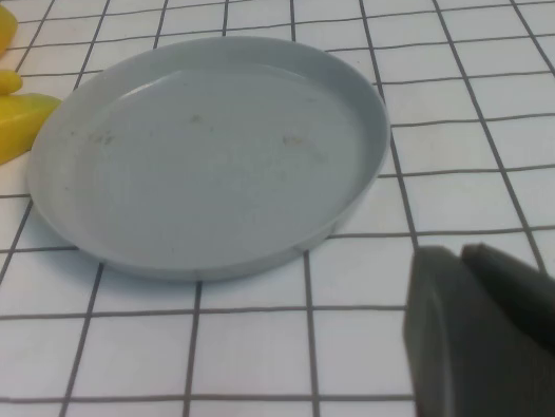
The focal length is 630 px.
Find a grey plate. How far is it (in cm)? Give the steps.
Location: (209, 158)
Edges: (31, 158), (383, 158)
Size in pixels = 383 - 31 = 352 px
True size: about 18.2 cm
Distance = focal length * true size / size in pixels = 630 * 18.2 / 352 = 32.6 cm
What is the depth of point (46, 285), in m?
0.292
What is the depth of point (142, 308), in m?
0.276
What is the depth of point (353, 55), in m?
0.398
